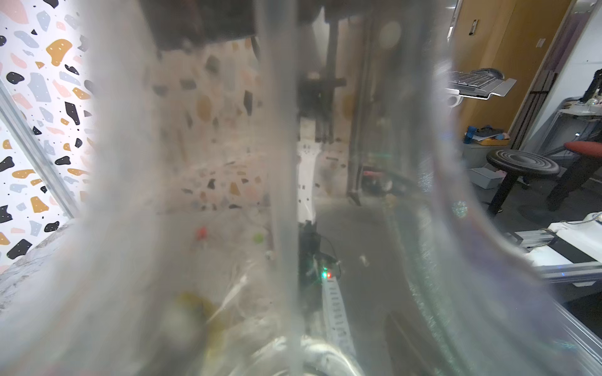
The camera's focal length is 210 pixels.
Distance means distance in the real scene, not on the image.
What is the direct line distance between the point at 60,83 and the point at 49,224? Round it. Tell me briefly. Approximately 42 cm.
is the point at 49,224 more distant from the lens than the point at 60,83 Yes
the point at 96,143 further from lens than the point at 62,58 Yes
how far apart the point at 96,143 and the point at 62,58
Round it. Tell me briefly. Around 21 cm.
please estimate depth for the point at 80,166
Round it. Tell me briefly. 68 cm, roughly.
How far away does the point at 52,145 sit from the point where this was shot? Round it. Tell me briefly. Approximately 64 cm.
